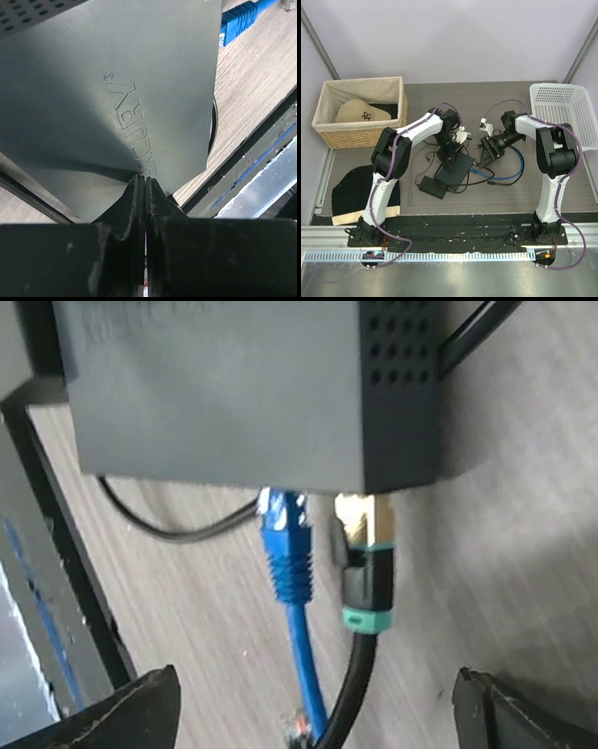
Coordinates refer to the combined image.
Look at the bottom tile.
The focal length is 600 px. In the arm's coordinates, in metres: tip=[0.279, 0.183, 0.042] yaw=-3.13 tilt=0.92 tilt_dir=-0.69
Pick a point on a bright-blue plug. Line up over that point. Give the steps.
Bright-blue plug: at (283, 544)
Spot straight below the gripper: (344, 675)
Gap right in the image ~ -0.027 m
Gap up in the image ~ 0.030 m
Image right, in the arm's axes = (cos(yaw), sin(yaw)) = (cos(-3.13), sin(-3.13)) = (-1.000, -0.012)
Image up, in the arm's axes = (-sin(yaw), cos(yaw)) = (0.012, -1.000)
Move = gap right * image right + gap up * image up = -0.027 * (-1.000, -0.012) + 0.030 * (0.012, -1.000) = (0.027, -0.030) m
Target = tip + move = (0.279, 0.183) + (0.027, -0.030) = (0.306, 0.153) m
Distance to move = sqrt(0.027**2 + (-0.030)**2) = 0.040 m
Lined up before moving (within 0.02 m)? 0.040 >= 0.02, so no
